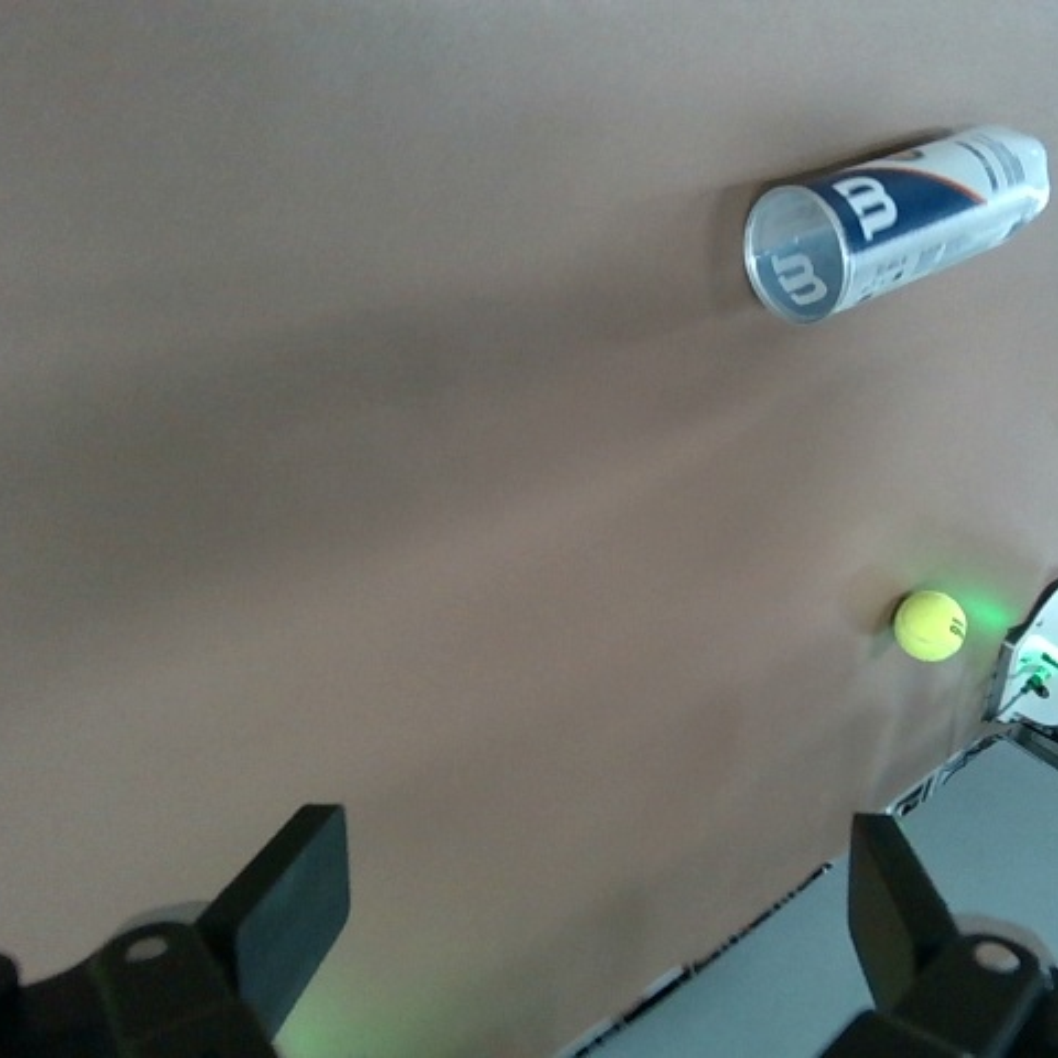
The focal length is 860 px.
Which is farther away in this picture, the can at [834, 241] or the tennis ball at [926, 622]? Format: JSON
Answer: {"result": "tennis ball"}
